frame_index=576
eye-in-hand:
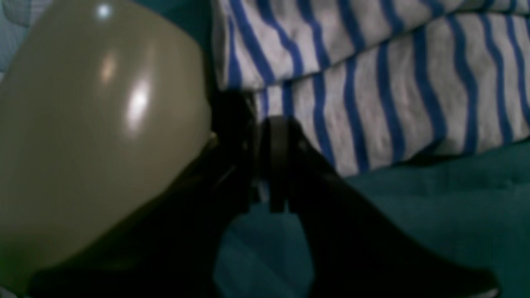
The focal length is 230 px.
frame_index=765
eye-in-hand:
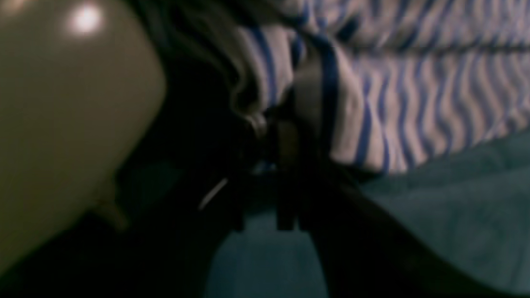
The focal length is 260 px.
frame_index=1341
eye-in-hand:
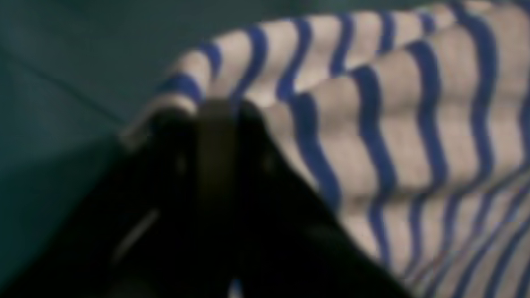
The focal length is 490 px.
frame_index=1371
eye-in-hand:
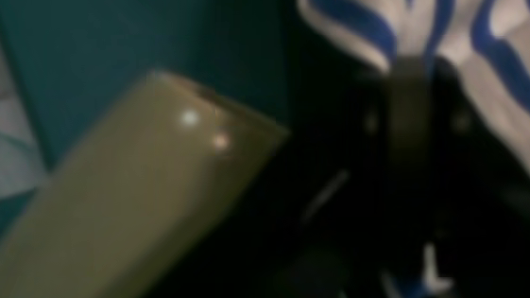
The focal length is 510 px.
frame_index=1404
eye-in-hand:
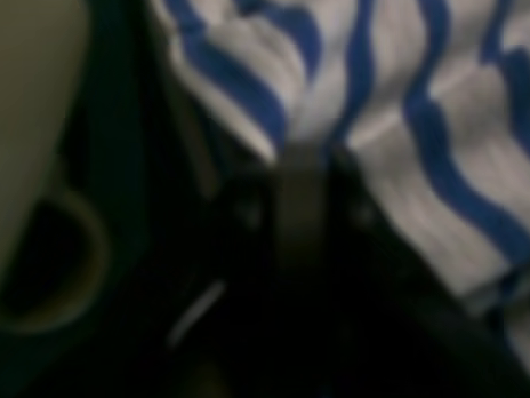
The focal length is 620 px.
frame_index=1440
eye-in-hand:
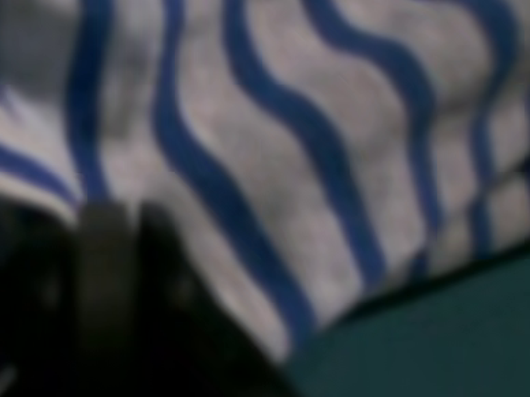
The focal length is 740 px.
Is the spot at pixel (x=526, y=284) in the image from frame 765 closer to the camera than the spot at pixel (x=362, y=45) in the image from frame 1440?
no
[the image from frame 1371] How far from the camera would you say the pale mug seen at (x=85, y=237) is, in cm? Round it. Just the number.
15
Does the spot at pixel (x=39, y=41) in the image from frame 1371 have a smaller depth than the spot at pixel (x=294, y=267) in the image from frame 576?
no
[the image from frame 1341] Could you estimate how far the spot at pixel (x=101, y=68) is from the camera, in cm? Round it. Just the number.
21
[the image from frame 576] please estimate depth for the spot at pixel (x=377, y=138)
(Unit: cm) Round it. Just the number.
13
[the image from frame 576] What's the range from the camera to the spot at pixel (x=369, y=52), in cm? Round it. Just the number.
13
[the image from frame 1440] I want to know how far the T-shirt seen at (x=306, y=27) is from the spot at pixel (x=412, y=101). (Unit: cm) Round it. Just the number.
3
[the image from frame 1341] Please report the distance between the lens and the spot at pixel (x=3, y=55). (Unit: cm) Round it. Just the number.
20
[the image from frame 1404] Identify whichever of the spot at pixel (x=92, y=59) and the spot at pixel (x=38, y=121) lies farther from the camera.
spot at pixel (x=92, y=59)
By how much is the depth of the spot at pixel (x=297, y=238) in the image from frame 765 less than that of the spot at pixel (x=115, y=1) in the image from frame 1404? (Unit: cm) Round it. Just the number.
4
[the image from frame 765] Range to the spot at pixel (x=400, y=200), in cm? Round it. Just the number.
17
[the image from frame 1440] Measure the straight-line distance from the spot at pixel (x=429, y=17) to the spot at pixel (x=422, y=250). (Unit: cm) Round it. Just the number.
5
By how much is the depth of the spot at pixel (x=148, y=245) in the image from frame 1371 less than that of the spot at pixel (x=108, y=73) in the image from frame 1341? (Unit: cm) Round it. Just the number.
7
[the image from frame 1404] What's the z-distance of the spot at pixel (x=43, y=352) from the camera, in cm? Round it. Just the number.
19
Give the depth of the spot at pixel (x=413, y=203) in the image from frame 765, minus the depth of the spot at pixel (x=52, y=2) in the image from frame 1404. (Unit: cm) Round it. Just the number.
3
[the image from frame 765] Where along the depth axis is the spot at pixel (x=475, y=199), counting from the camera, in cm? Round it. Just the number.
19
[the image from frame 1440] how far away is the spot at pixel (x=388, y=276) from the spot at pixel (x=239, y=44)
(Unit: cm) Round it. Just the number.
6
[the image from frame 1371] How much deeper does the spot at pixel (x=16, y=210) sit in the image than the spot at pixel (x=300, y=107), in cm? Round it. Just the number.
3
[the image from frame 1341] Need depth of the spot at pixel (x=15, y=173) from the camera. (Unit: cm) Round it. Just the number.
21
